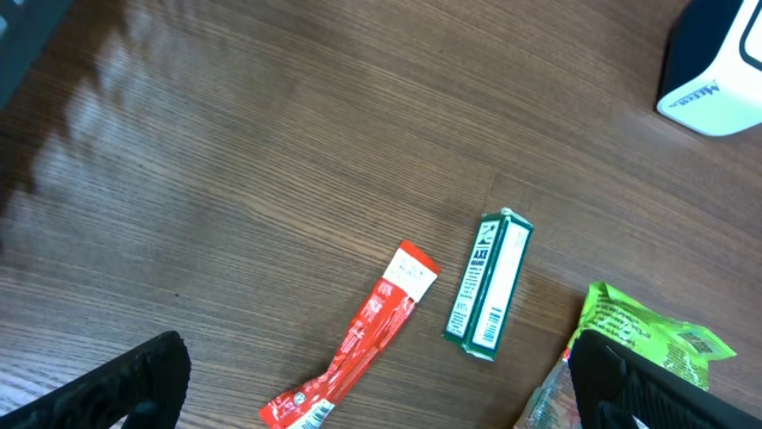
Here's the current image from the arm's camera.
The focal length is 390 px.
Query: Tell me the distance from the viewpoint to the red packet. In centimetres, please.
Result: Roughly 23.8 centimetres.
Query: What horizontal-and-vertical displacement aligns the gripper with the red packet in centimetres?
Result: 5.1 centimetres to the left and 14.1 centimetres down.
Query: hmm, the narrow green box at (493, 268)... left of my hand or right?
Result: Right.
Query: Find the distance between the narrow green box and the camera. In centimetres, please.
Result: Roughly 26.0 centimetres.
